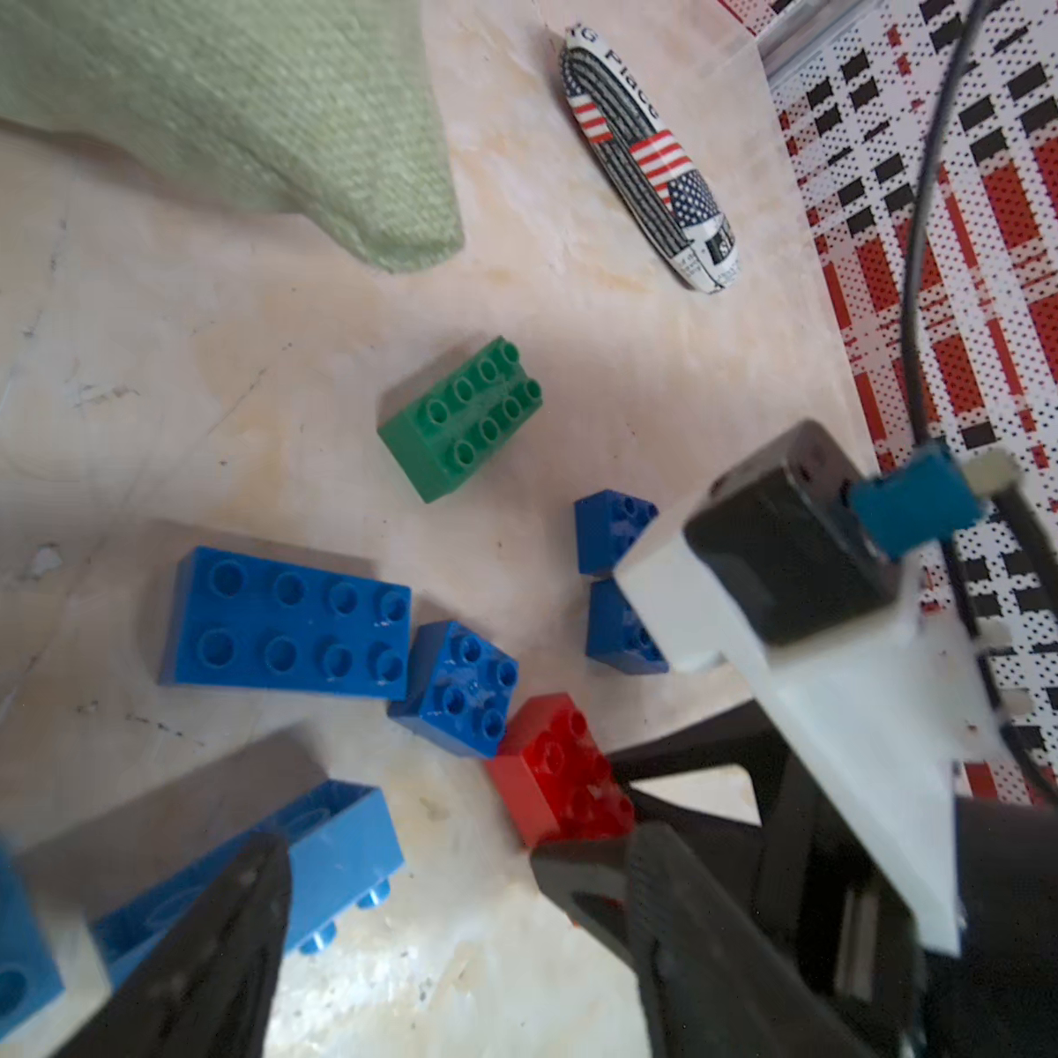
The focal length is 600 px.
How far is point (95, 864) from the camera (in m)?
0.138
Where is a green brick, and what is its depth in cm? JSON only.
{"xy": [450, 431], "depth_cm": 21.0}
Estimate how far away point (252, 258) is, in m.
0.198
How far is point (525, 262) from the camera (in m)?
0.288
